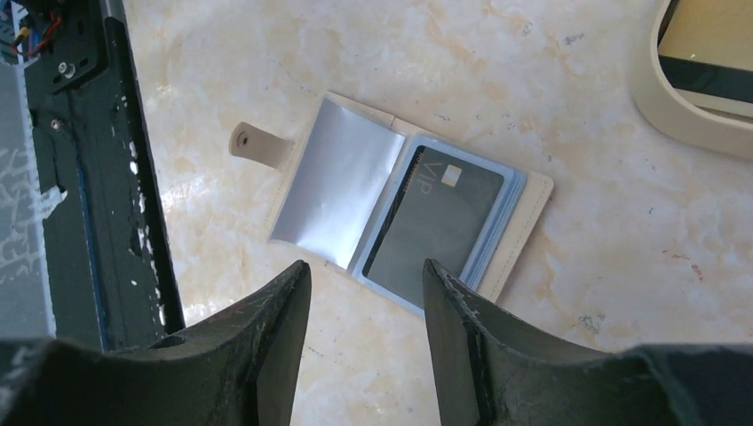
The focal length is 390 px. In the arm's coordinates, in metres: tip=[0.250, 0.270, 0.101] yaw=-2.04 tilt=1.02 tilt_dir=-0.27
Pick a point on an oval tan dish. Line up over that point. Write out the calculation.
Oval tan dish: pixel (704, 129)
Spot straight below the gripper: (410, 266)
Offset right in the picture: about 0.136 m
Offset up in the picture: about 0.059 m
Picture right, in the arm's axes = (cos(yaw), sin(yaw)) = (cos(-2.04), sin(-2.04)) = (-0.452, -0.892)
Picture up, in the arm's axes = (-sin(yaw), cos(yaw)) = (0.892, -0.452)
Move = offset right * picture right + offset up * picture up = 0.136 * (-0.452, -0.892) + 0.059 * (0.892, -0.452) = (-0.009, -0.148) m
New position = tip + move = (0.250, 0.270) + (-0.009, -0.148) = (0.241, 0.122) m
Distance to move = sqrt((-0.009)^2 + (-0.148)^2) = 0.148 m
Lined up already (within 0.02 m)? 0.148 >= 0.02, so no
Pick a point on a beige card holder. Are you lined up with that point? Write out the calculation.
Beige card holder: pixel (273, 151)
Spot straight below the gripper: (410, 266)
Offset right in the picture: about -0.097 m
Offset up in the picture: about 0.078 m
Picture right, in the arm's axes = (cos(yaw), sin(yaw)) = (cos(-2.04), sin(-2.04)) = (-0.452, -0.892)
Picture up, in the arm's axes = (-sin(yaw), cos(yaw)) = (0.892, -0.452)
Move = offset right * picture right + offset up * picture up = -0.097 * (-0.452, -0.892) + 0.078 * (0.892, -0.452) = (0.113, 0.051) m
New position = tip + move = (0.250, 0.270) + (0.113, 0.051) = (0.363, 0.321) m
Distance to move = sqrt(0.113^2 + 0.051^2) = 0.124 m
Lined up (within 0.02 m)? 0.124 >= 0.02, so no
